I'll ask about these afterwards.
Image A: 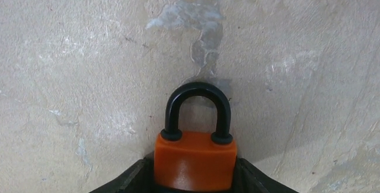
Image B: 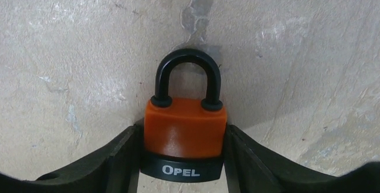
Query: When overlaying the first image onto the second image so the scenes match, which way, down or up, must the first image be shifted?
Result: up
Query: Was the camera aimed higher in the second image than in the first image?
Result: no
